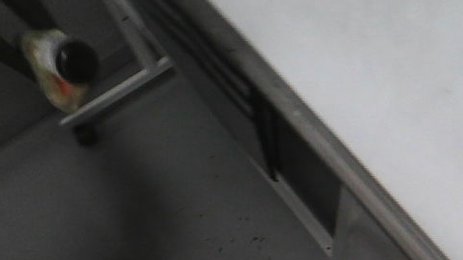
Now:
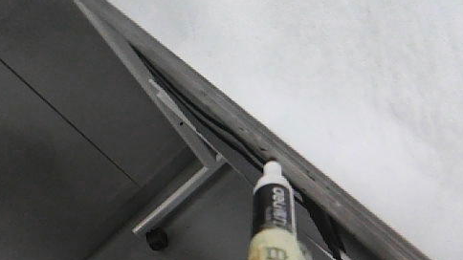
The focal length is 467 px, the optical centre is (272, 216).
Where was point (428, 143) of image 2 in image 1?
[388, 68]
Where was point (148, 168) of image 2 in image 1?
hidden
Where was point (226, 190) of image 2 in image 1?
[165, 97]
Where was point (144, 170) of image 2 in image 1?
hidden
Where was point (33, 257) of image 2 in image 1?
out of view
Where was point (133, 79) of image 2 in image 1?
out of view
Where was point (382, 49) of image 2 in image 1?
out of view
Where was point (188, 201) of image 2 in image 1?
[124, 101]
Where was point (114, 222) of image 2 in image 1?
[39, 109]
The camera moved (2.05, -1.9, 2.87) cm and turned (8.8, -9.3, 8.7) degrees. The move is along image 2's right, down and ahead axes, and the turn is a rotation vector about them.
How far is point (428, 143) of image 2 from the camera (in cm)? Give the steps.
In image 1: (388, 68)
Lens distortion: small
With the camera's turn undone = (388, 68) rotated by (-8.8, 9.3, -8.7) degrees = (447, 117)
Disparity in y = 117 − 143 = -26 px
Pixels from centre = 117 − 216 = -99 px
Depth = (focal length × move down − pixels from centre × move ahead) / disparity = (467 × (-1.9) − (-99) × 2.87) / (-26) = (-887.3 − (-284.13)) / (-26) = -603.17 / (-26) = 23.2 cm
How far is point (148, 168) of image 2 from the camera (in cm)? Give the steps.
In image 1: hidden, so can't triangulate
Depth by eye ≈ 126.6 cm
